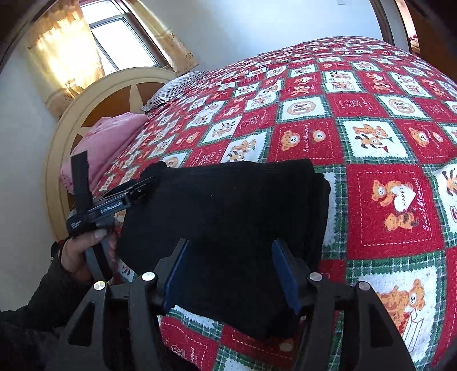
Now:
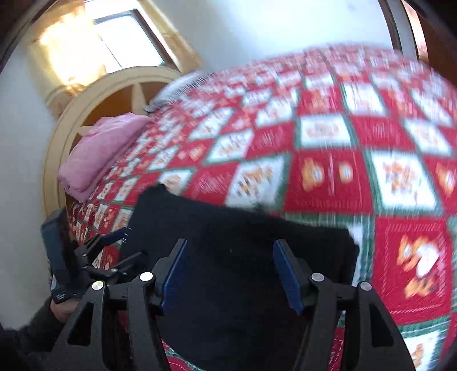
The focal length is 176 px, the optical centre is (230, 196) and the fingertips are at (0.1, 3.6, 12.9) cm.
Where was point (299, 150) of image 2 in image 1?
[279, 124]
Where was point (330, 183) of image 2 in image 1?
[305, 144]
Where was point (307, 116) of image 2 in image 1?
[289, 98]
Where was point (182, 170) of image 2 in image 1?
[179, 152]
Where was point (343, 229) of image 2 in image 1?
[316, 173]
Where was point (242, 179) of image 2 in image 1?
[230, 151]
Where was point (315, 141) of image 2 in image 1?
[294, 116]
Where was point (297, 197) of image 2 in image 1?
[276, 156]
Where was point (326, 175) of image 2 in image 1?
[301, 139]
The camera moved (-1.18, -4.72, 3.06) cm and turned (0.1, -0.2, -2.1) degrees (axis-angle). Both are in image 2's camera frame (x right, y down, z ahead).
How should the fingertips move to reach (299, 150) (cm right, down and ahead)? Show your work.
Same point in image 1: (279, 124)
Lens distortion: too large to triangulate
Depth by eye ≈ 22.2 cm
Right of the camera ≈ 9.5 cm
Down from the camera ≈ -6.3 cm
From the fingertips = (right, down, depth) - fingertips = (9.5, -6.3, 22.2) - (0.1, 3.6, 12.9) = (9.4, -9.9, 9.3) cm
Between the fingers? no
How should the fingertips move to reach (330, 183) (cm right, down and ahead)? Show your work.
Same point in image 1: (305, 144)
Lens distortion: too large to triangulate
Depth by eye ≈ 16.6 cm
Right of the camera ≈ 10.7 cm
Down from the camera ≈ -1.3 cm
From the fingertips = (right, down, depth) - fingertips = (10.7, -1.3, 16.6) - (0.1, 3.6, 12.9) = (10.6, -4.9, 3.7) cm
Between the fingers? no
